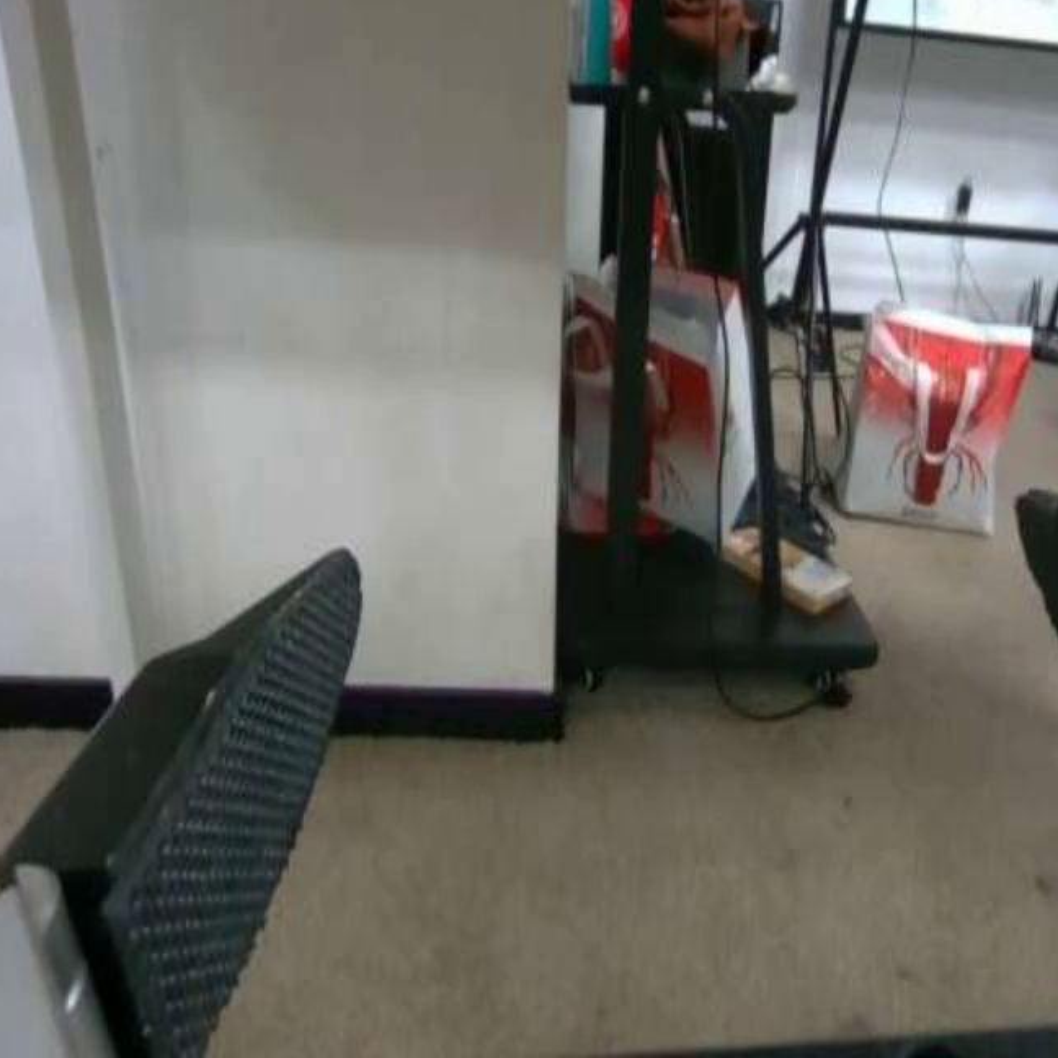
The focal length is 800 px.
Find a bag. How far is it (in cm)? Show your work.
Position in the image: (936, 394)
Edge pixels: (850, 404), (1005, 431)
Size in the image = √((1005 − 850)² + (431 − 404)²) = 157 px
Physical size ≈ 27.5 cm
Depth = focal length × physical size / size in the image = 800 × 27.5 / 157 = 140.1 cm
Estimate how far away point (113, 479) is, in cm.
73.6
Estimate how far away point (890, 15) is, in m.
2.41
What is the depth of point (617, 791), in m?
0.88
